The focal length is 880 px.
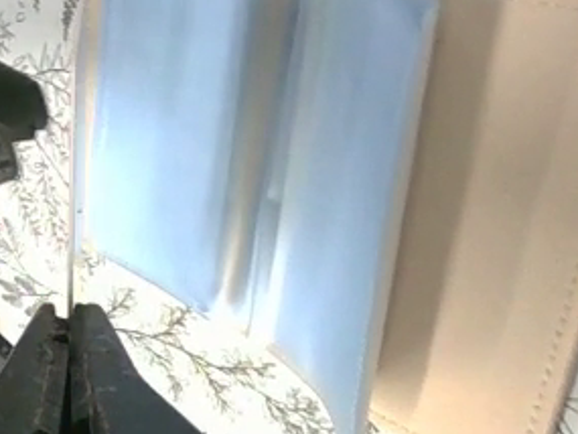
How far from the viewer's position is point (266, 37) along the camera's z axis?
0.213 m

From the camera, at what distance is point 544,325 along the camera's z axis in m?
0.195

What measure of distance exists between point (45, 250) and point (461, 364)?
160mm

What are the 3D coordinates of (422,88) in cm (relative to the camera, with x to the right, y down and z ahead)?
(2.7, -2.8, 20.1)

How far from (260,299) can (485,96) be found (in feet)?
0.247

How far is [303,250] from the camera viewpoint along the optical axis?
0.218m

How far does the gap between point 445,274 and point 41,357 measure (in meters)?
0.118

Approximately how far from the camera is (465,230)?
202 mm

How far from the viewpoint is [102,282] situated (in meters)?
0.289

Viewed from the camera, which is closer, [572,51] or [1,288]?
[572,51]

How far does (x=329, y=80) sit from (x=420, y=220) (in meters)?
0.038

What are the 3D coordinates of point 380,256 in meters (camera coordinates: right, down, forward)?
(0.019, 0.009, 0.211)

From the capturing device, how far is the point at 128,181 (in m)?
0.251

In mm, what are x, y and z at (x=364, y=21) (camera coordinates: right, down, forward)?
(15, -43, 202)

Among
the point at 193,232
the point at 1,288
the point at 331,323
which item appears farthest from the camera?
the point at 1,288

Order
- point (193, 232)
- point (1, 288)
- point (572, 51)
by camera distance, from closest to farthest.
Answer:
point (572, 51)
point (193, 232)
point (1, 288)

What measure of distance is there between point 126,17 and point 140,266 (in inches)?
2.88

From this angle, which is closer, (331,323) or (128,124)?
(331,323)

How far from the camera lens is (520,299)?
0.197 metres

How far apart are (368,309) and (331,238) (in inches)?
0.72

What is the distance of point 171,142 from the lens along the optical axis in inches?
9.32

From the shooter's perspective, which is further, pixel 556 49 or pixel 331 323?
pixel 331 323

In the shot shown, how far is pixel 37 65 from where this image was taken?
0.948ft
